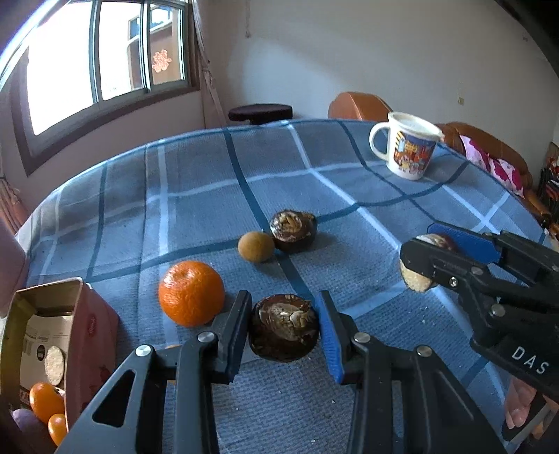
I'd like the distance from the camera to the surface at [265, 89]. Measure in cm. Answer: approximately 195.1 cm
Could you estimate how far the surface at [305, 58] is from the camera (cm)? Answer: approximately 164.0 cm
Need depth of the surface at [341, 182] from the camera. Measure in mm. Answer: approximately 277 mm
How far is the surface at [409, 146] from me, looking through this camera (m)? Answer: approximately 0.267 m
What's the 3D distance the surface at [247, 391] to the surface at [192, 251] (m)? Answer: approximately 0.129 m
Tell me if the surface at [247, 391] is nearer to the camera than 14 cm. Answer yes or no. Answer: yes
